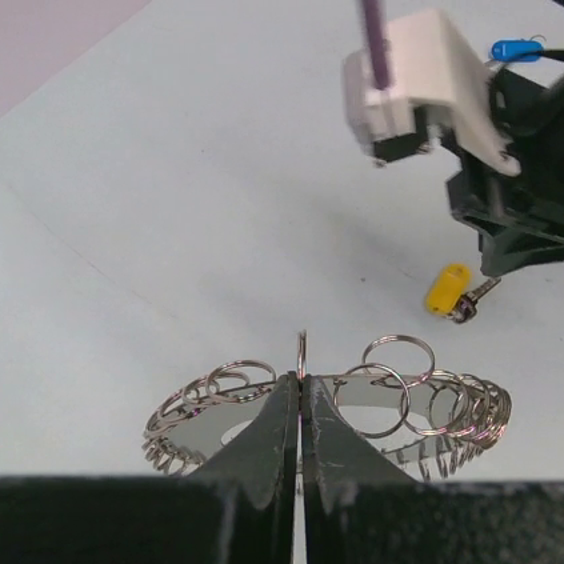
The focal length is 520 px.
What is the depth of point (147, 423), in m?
0.406
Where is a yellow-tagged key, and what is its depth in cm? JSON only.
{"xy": [451, 286], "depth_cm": 41.2}
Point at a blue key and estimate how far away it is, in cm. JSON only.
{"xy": [507, 50], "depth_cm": 50.2}
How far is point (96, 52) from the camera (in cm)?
59.6
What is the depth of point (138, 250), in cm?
47.7
